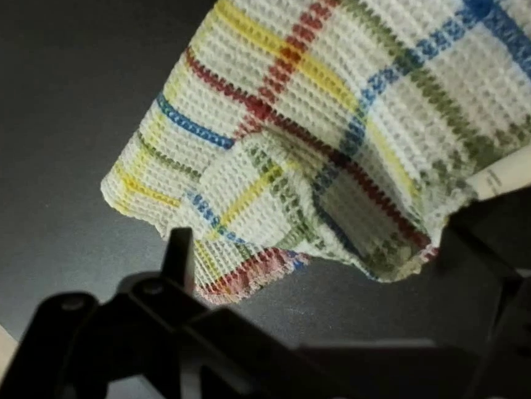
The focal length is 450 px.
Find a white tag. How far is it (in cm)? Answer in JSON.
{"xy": [520, 170], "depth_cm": 14.6}
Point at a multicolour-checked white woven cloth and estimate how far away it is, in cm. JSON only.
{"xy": [356, 89], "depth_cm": 18.8}
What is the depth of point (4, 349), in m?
2.460
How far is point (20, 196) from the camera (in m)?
0.391
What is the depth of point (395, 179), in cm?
18.4
